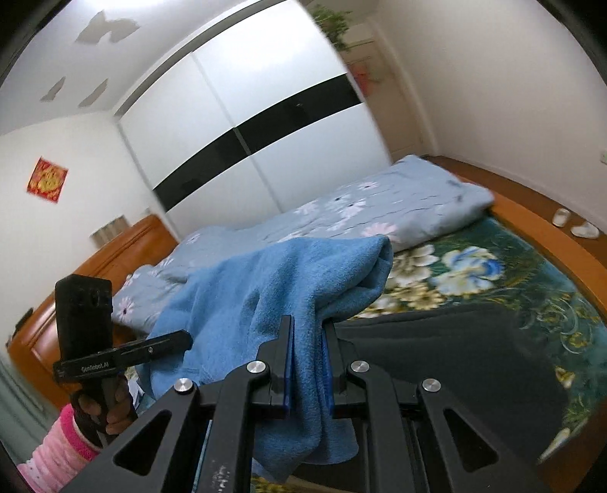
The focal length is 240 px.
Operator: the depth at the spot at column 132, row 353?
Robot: Roughly 5.5 inches from the viewpoint.
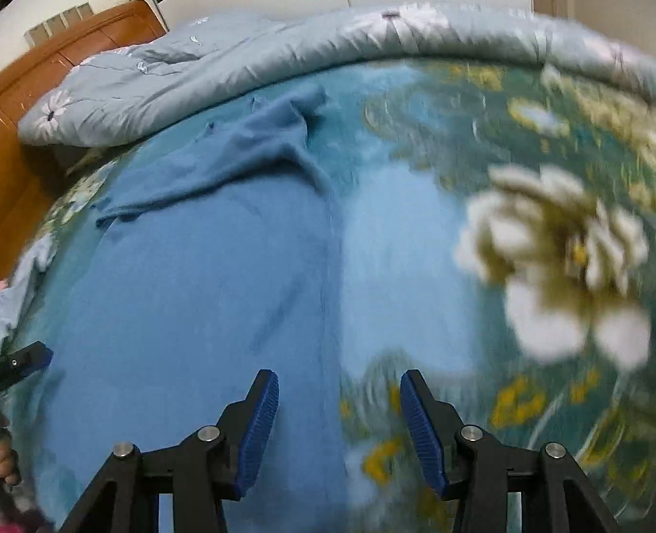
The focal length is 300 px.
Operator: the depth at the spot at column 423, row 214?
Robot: Roughly 7.4 inches from the viewpoint.
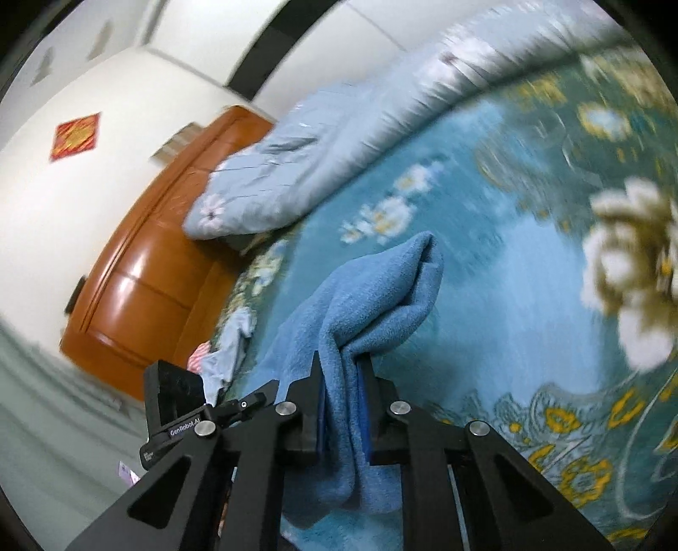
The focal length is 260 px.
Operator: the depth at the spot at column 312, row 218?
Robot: Roughly 27.1 inches from the viewpoint.
